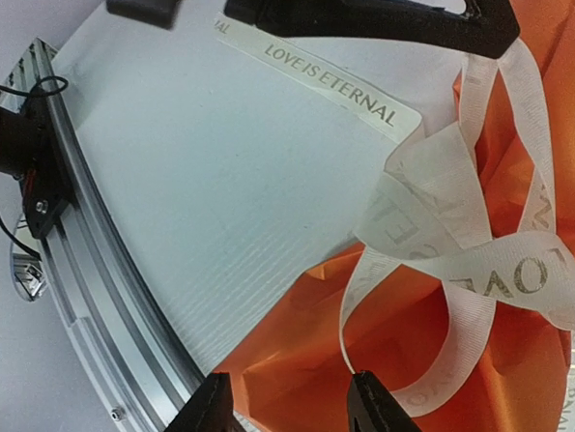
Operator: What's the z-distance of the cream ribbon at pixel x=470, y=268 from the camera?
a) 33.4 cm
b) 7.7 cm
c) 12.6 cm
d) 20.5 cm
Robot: b) 7.7 cm
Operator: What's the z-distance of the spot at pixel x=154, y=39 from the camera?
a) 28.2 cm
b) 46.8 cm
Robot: a) 28.2 cm
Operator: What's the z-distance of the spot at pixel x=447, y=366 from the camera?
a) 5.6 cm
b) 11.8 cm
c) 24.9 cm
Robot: b) 11.8 cm
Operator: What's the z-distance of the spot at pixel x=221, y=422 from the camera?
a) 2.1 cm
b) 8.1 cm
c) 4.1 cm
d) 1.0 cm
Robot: b) 8.1 cm
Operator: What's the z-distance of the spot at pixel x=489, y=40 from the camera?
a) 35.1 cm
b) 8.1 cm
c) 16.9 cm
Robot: b) 8.1 cm
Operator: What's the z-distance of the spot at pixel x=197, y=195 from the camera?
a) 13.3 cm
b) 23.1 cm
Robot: b) 23.1 cm
